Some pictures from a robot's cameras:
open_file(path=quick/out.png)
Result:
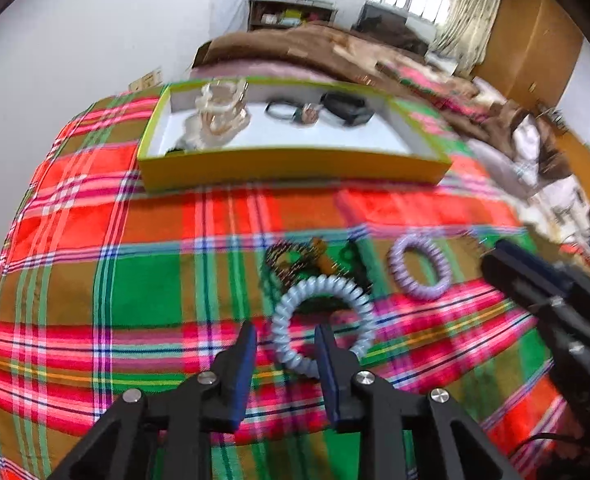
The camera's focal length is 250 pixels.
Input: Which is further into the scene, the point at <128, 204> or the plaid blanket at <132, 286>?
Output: The point at <128, 204>
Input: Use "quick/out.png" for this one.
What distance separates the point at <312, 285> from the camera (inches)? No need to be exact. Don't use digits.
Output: Five inches
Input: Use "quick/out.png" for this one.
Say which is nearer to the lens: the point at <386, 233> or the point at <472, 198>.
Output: The point at <386, 233>
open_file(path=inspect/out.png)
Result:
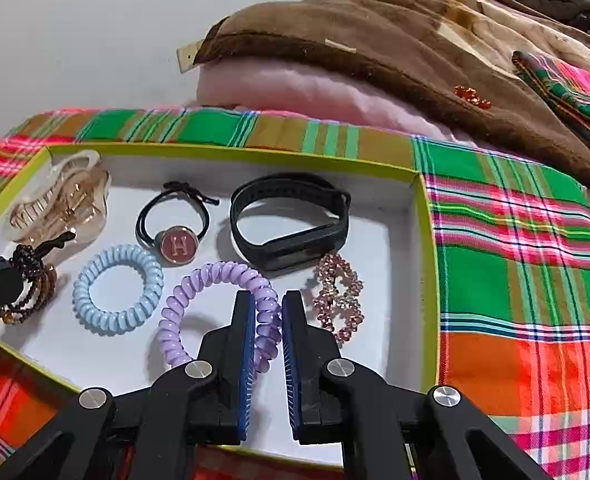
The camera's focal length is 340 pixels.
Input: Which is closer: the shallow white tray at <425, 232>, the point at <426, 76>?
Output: The shallow white tray at <425, 232>
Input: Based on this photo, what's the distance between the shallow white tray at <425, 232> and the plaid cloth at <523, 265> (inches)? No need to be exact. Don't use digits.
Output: Three inches
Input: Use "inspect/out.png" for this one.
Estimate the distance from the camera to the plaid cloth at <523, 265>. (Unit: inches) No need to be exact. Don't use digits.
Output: Seven inches
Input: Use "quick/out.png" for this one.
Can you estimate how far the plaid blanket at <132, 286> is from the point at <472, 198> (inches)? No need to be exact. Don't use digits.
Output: Thirteen inches
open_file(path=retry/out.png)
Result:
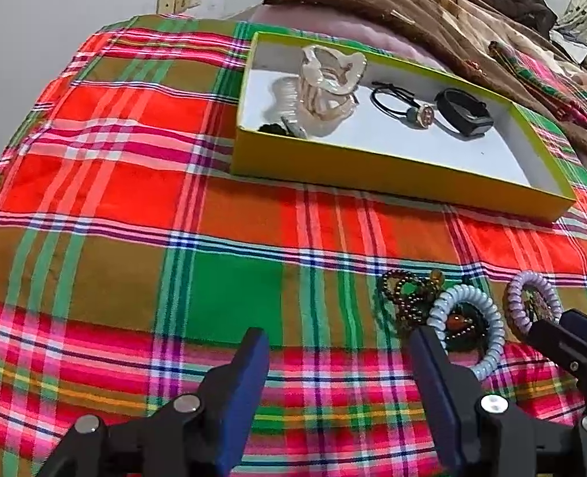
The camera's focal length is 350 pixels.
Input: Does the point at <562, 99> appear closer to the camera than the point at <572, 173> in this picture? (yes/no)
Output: No
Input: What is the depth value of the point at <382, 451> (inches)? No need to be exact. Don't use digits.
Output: Five inches
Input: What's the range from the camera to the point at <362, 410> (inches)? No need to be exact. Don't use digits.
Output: Five inches
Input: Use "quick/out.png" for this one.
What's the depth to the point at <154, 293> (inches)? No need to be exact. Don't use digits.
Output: Five inches
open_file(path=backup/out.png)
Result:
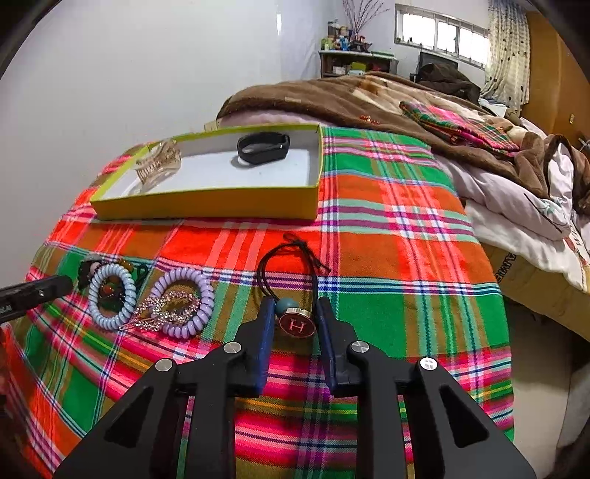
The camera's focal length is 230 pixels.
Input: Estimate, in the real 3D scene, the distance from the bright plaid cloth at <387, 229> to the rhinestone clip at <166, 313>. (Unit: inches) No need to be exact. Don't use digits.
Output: Seven inches
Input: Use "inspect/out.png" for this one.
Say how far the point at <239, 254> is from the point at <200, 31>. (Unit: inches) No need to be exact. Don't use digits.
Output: Forty-five inches
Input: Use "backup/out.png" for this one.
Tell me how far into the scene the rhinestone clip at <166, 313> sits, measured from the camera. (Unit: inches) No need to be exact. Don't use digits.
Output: Five inches
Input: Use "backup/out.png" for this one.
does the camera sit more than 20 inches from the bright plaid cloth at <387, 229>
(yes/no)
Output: No
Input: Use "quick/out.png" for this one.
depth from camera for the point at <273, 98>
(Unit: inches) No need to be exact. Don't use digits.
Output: Eleven inches
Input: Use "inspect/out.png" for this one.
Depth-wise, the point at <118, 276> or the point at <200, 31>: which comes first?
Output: The point at <118, 276>
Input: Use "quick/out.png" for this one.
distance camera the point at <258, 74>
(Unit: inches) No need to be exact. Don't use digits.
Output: Sixteen inches
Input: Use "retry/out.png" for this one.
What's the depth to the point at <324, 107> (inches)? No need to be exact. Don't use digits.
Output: Nine inches
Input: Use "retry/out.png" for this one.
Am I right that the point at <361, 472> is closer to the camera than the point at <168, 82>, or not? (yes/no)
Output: Yes
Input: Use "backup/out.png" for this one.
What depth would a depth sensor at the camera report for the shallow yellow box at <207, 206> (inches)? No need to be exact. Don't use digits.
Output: Seven inches
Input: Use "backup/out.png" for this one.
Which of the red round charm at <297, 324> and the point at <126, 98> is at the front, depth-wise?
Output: The red round charm at <297, 324>
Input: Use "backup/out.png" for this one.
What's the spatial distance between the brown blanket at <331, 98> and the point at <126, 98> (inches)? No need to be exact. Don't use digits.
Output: Thirty-four inches
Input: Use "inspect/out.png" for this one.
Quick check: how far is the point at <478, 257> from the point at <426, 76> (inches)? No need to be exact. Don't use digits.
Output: Eleven inches
